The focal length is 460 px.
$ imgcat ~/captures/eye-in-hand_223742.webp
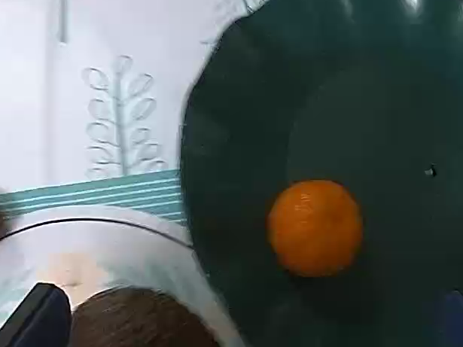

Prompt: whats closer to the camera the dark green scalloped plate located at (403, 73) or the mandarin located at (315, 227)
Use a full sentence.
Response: When the dark green scalloped plate located at (403, 73) and the mandarin located at (315, 227) are compared by distance to the camera, the closer is the mandarin.

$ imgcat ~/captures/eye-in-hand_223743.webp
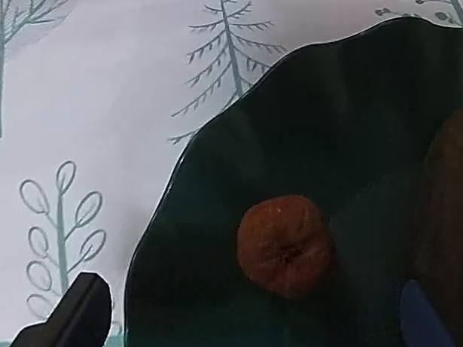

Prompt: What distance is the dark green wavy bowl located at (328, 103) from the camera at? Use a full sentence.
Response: In camera coordinates, the dark green wavy bowl located at (328, 103) has a depth of 16.5 cm.

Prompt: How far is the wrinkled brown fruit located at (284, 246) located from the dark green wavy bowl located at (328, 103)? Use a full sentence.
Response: Measured point to point, the wrinkled brown fruit located at (284, 246) and the dark green wavy bowl located at (328, 103) are 5.8 cm apart.

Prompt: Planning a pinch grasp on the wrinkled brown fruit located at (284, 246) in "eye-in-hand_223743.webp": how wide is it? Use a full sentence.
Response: From the image, the width of the wrinkled brown fruit located at (284, 246) in "eye-in-hand_223743.webp" is estimated at 2.9 cm.

